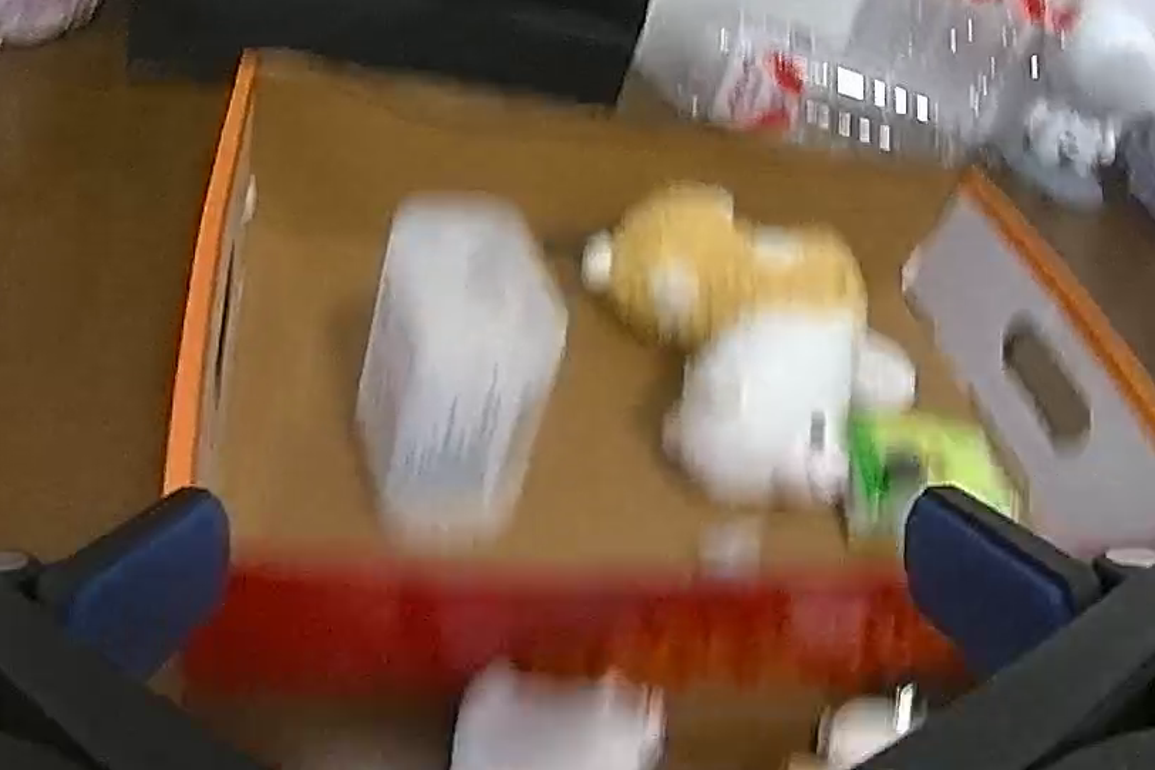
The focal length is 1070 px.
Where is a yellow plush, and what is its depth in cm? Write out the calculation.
Location: (676, 268)
Edges: (584, 279), (847, 245)
Apparent size = √((847 - 584)² + (279 - 245)²) = 265 px
True size ≈ 10.4 cm
Depth = focal length × true size / apparent size = 1070 × 10.4 / 265 = 42.0 cm
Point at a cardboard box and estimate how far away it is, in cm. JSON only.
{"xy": [596, 584], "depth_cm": 23.6}
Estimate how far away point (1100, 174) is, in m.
0.757
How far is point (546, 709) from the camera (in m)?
0.247
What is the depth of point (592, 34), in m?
0.539
